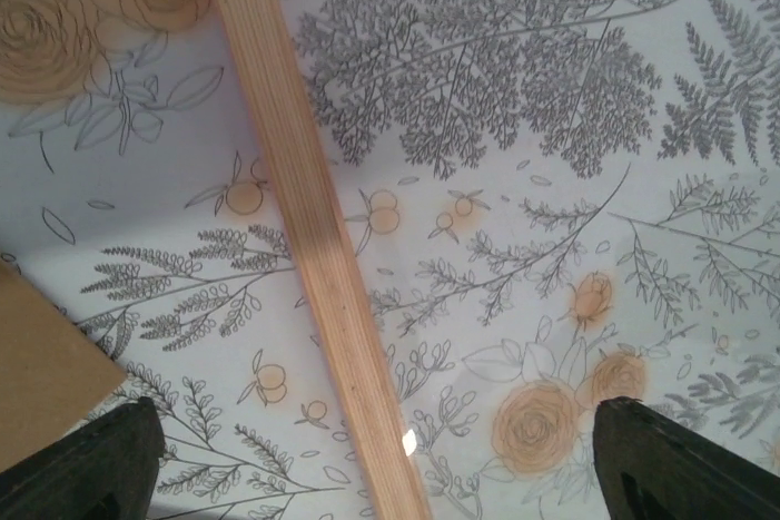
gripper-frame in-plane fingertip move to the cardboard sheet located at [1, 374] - 11.0 cm to the left; 2.1 cm down
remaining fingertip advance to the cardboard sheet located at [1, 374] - 3.9 cm
